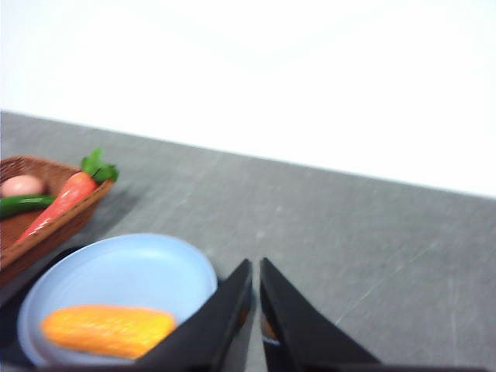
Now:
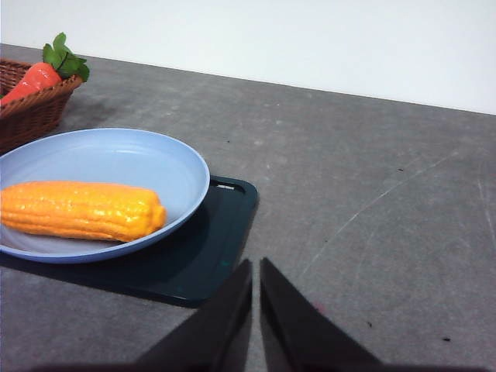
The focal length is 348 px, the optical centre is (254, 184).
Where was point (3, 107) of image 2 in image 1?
[50, 224]
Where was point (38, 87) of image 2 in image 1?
[77, 198]
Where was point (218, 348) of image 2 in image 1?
on the gripper
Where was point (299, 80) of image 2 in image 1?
[299, 159]
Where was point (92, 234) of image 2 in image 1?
[120, 356]
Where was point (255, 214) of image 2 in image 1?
[253, 320]
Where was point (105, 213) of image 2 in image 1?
[132, 340]
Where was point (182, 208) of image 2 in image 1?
hidden
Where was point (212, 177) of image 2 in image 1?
[218, 278]
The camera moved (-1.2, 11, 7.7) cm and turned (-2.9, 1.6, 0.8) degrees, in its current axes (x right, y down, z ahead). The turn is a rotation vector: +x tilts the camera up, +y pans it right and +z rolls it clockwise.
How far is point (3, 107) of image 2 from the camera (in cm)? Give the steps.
Same point in image 1: (50, 224)
Lens distortion: small
Without the rotation = (50, 224) rotated by (2.9, -1.6, -0.8) degrees = (38, 210)
Disparity in y = 210 - 107 = 103 px
Pixels from centre = 210 - 184 = 26 px
Depth = (focal length * move down - pixels from centre * move ahead) / disparity = (348 * 11 - 26 * 7.7) / 103 = (3828 - 200.2) / 103 = 3627.8 / 103 = 35.2 cm
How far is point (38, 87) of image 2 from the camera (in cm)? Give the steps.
Same point in image 1: (77, 198)
Lens distortion: small
Without the rotation = (77, 198) rotated by (2.9, -1.6, -0.8) degrees = (65, 183)
Disparity in y = 183 - 87 = 96 px
Pixels from centre = 183 - 184 = -1 px
Depth = (focal length * move down - pixels from centre * move ahead) / disparity = (348 * 11 - (-1) * 7.7) / 96 = (3828 - (-7.7)) / 96 = 3835.7 / 96 = 40.0 cm
